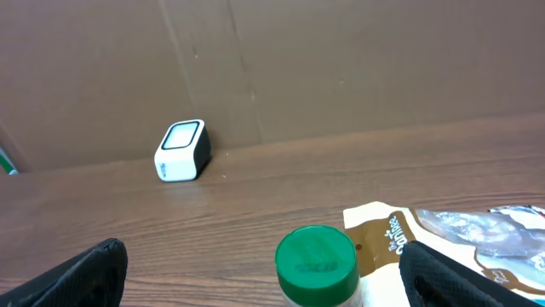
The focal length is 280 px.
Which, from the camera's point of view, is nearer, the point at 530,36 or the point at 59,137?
the point at 530,36

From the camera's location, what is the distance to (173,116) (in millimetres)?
674

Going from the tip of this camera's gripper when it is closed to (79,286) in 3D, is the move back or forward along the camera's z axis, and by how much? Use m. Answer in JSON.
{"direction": "back", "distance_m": 0.025}

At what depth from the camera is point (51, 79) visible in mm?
692

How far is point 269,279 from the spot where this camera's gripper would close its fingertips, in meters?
0.238

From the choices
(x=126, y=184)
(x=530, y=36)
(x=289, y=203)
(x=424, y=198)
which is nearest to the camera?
(x=424, y=198)

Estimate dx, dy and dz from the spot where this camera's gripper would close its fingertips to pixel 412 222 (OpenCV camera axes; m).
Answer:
(0.145, 0.036, 0.185)

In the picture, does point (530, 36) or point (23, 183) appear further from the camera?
point (23, 183)

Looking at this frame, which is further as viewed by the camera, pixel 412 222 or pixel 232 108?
pixel 232 108

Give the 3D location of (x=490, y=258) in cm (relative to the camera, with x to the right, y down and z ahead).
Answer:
(19.1, 9.2, 23.7)

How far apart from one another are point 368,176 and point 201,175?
0.324 metres

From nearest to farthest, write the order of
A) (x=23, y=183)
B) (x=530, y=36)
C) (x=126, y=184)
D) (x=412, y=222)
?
(x=412, y=222), (x=530, y=36), (x=126, y=184), (x=23, y=183)

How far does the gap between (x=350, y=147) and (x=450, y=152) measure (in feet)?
0.550

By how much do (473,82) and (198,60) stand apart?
55.1 centimetres

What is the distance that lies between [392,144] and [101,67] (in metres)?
0.669

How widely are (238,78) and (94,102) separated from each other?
0.397 m

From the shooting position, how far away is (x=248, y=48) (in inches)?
22.26

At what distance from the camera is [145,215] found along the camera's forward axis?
1.571 feet

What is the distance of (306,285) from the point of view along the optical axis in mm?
199

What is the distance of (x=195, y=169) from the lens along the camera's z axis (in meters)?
0.547

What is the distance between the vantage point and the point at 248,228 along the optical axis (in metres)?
0.393

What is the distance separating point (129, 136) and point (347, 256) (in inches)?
26.97

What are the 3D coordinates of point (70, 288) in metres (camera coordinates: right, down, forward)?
(-0.049, 0.033, 0.067)

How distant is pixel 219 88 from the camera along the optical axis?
2.029 feet

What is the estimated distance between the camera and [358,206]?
35.1cm

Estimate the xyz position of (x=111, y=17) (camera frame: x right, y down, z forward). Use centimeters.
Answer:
(-33.8, -28.9, 58.6)

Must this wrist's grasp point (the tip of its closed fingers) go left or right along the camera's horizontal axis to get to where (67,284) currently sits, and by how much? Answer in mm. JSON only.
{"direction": "left", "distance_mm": 49}
